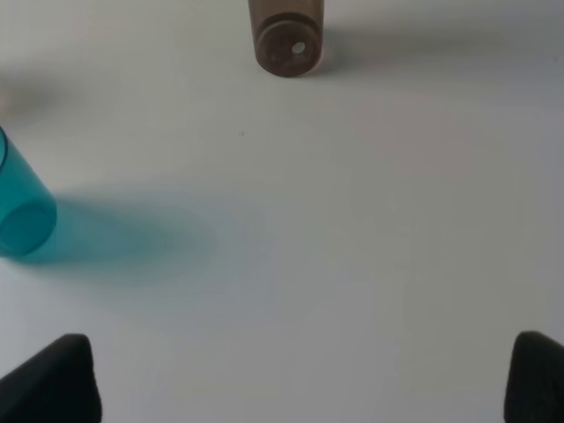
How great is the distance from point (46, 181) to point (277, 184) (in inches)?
7.26

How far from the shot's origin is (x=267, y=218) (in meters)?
0.42

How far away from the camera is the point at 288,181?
0.43m

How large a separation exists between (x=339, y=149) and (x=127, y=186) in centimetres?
17.5

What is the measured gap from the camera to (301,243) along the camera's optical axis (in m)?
0.41

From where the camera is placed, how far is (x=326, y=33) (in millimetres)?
507

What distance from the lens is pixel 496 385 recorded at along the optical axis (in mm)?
362

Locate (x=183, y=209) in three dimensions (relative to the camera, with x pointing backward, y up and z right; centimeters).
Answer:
(-42.1, 0.2, -7.9)

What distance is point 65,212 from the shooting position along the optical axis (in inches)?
16.51

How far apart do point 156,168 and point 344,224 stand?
0.521 ft

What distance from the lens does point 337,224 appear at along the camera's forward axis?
414 millimetres

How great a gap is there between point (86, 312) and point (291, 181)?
18.1 centimetres

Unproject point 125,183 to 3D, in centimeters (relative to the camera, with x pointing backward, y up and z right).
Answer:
(-43.2, 2.3, -12.7)

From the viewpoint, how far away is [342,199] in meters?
0.42
